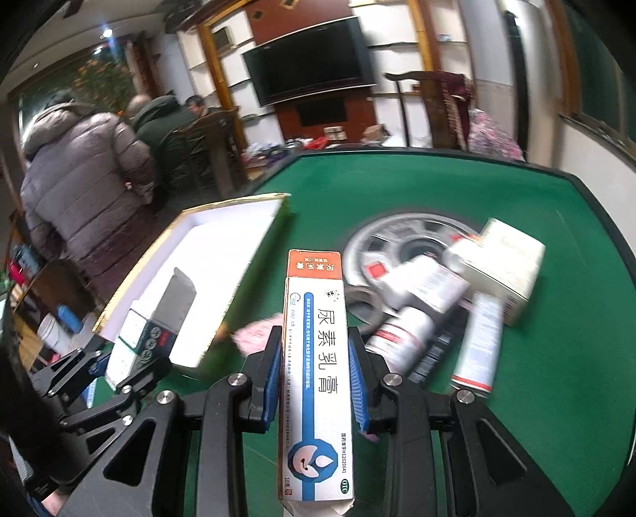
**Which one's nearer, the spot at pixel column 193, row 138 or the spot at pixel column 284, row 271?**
The spot at pixel column 284, row 271 sits closer.

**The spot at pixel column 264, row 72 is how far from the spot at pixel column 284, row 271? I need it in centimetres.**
I'd say 249.1 centimetres.

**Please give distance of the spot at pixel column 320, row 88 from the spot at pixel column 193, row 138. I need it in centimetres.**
147.0 centimetres

